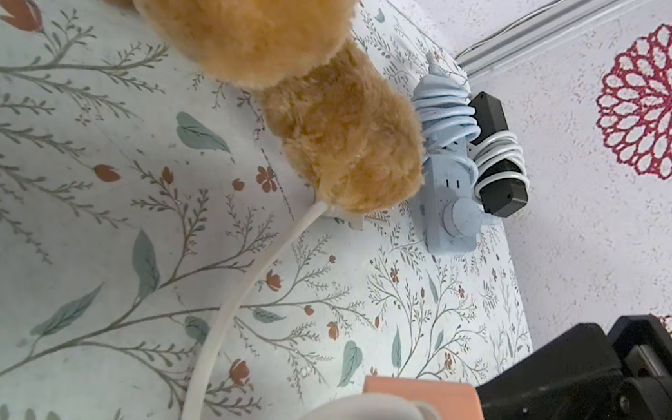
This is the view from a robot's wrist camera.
Q: i need the depth for point [242, 297]
[cm]
A: 22.4 cm.
Q: i need the depth for point [22, 281]
[cm]
A: 16.9 cm.
Q: i need the depth for point [147, 56]
[cm]
A: 23.3 cm.
Q: i need the depth for point [274, 398]
[cm]
A: 22.6 cm.
Q: i need the depth for point [122, 38]
[cm]
A: 22.5 cm.
Q: i need the depth for point [352, 118]
[cm]
A: 20.4 cm.
Q: What's the depth to point [176, 227]? [cm]
A: 21.6 cm.
Q: How far is it from point [352, 118] over to point [122, 38]? [cm]
A: 11.1 cm.
